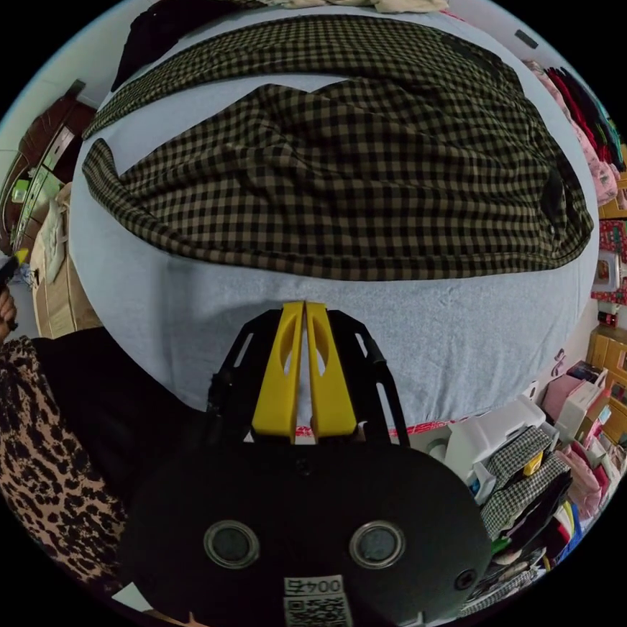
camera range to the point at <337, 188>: 17.9 centimeters
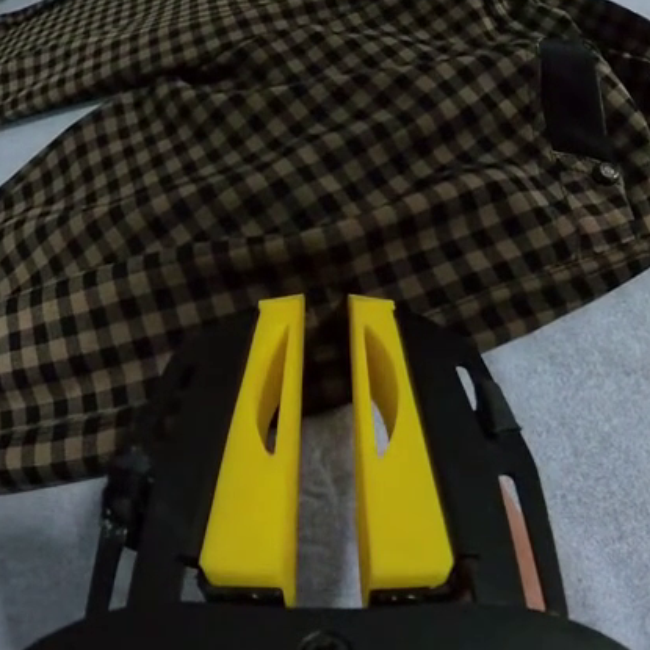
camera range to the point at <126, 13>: 38.1 centimeters
